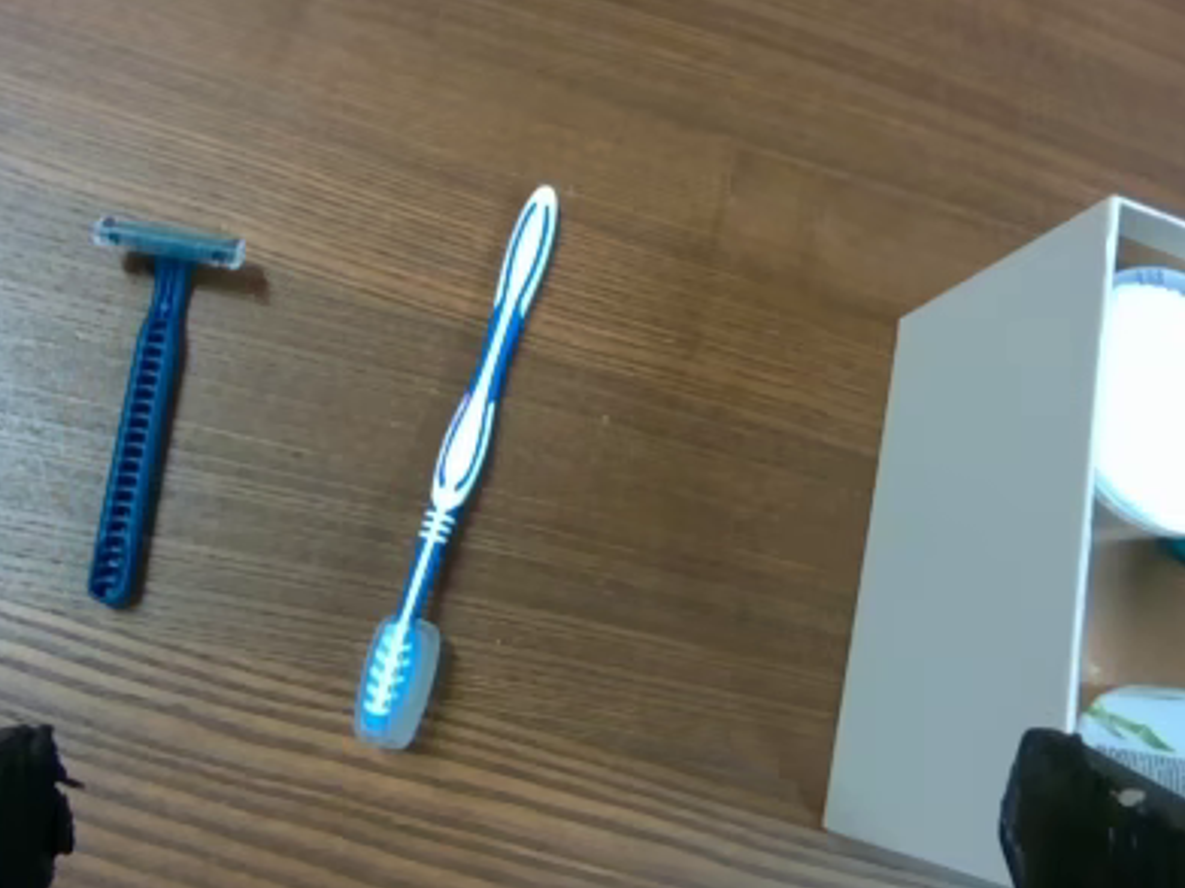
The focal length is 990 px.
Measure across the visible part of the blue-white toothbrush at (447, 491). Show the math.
True size ≈ 17.8 cm
Edge pixels: (380, 743), (525, 204)
Size in pixels = √((525 - 380)² + (743 - 204)²) = 558 px
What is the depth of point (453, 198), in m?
0.34
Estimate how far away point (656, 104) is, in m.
0.36
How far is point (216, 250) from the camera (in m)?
0.29
